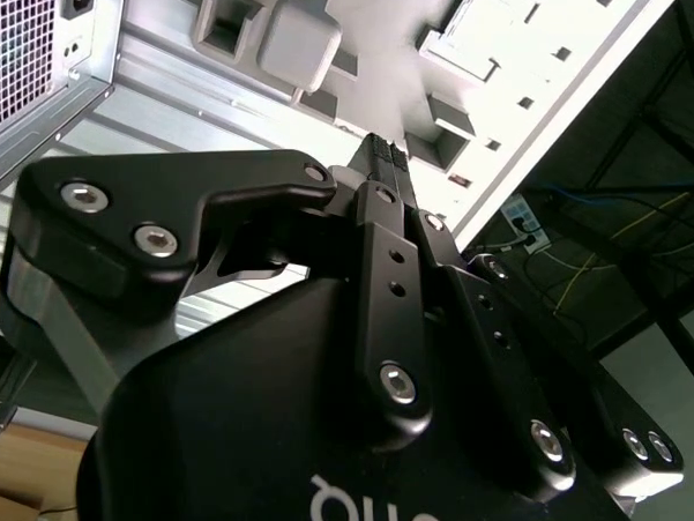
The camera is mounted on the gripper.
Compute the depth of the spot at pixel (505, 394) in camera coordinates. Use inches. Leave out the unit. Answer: 3
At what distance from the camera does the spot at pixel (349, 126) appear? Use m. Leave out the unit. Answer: 0.36
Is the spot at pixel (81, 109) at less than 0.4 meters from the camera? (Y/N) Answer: Y
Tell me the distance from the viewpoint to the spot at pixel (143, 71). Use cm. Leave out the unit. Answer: 33
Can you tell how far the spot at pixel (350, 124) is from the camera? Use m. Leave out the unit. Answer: 0.36
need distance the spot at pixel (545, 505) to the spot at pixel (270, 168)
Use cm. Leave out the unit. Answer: 9
